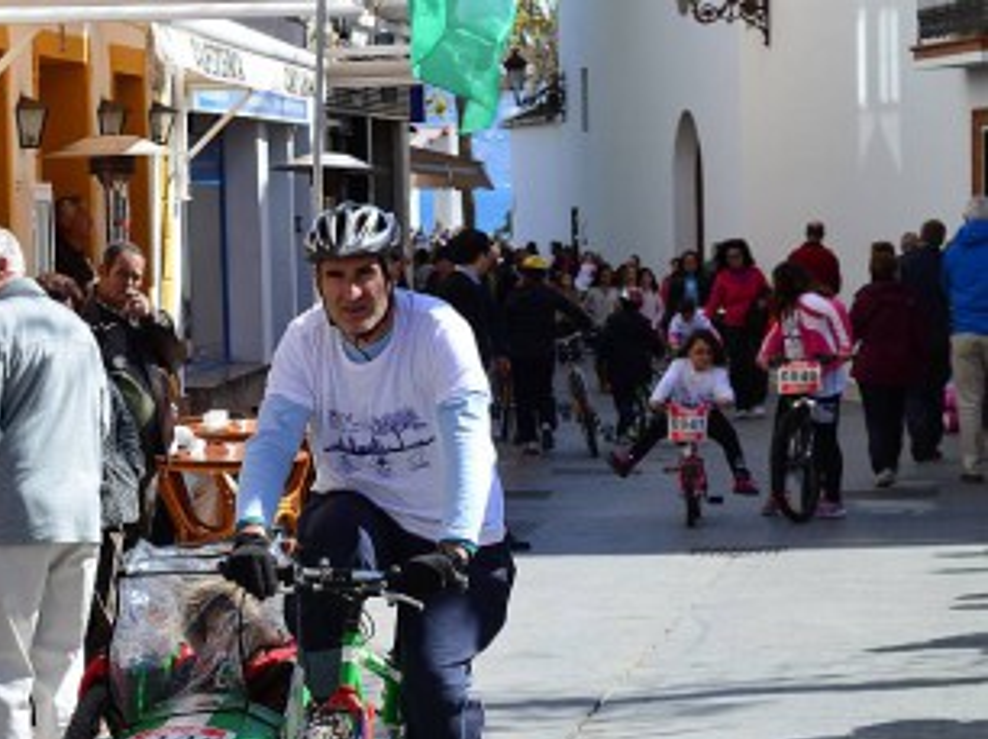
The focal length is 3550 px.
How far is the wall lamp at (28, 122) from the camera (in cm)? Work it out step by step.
Edge pixels: (30, 97), (30, 149)
Real size ~ 30.4 cm
Size in the image = 149 - 97 = 52 px
Depth = focal length * real size / size in the image = 3550 * 30.4 / 52 = 2075.4 cm
